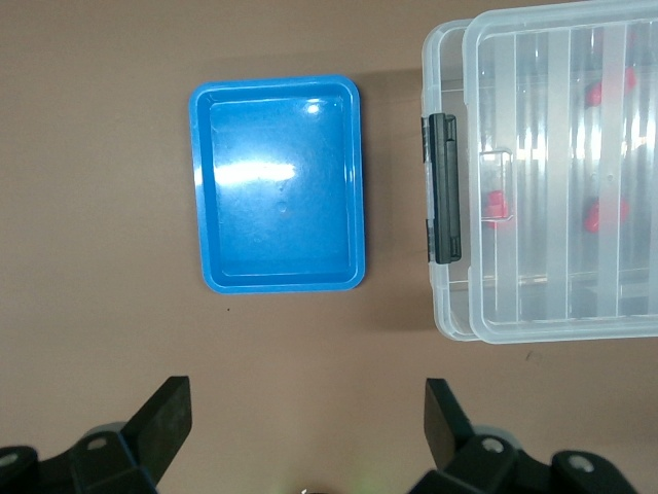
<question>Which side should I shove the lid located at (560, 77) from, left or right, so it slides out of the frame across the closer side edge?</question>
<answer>left</answer>
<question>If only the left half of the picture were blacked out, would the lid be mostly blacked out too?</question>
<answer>no</answer>
